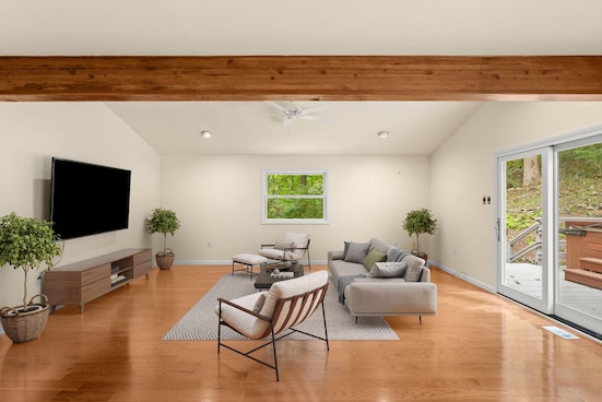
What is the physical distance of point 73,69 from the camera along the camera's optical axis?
2474 mm

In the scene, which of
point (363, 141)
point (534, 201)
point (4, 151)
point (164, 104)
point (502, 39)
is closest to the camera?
point (502, 39)

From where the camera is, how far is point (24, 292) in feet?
11.1

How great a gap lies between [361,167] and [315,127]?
1.86 metres

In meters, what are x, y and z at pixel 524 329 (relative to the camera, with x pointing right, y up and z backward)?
(2.48, -1.42, -3.59)

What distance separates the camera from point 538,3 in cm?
207

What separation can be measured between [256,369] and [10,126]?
370cm

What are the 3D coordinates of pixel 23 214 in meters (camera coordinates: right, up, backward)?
(-3.21, -0.16, -3.75)

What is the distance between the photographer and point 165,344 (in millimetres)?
3145

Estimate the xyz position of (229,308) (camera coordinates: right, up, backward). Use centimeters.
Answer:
(-65, -99, -296)

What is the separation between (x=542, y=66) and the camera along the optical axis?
2.47m

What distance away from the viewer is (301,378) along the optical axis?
253 cm

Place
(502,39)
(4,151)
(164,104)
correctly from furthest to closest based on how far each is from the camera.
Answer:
(164,104) > (4,151) > (502,39)

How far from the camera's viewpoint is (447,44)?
2.38 meters

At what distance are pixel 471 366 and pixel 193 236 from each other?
6030mm

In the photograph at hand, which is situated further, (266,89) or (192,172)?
(192,172)

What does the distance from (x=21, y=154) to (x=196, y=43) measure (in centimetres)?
285

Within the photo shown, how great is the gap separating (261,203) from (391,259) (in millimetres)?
3675

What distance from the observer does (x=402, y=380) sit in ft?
8.27

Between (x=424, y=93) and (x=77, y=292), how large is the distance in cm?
439

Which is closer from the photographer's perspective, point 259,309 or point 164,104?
point 259,309

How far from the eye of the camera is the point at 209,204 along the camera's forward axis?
7379mm

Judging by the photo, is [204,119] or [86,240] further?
[204,119]
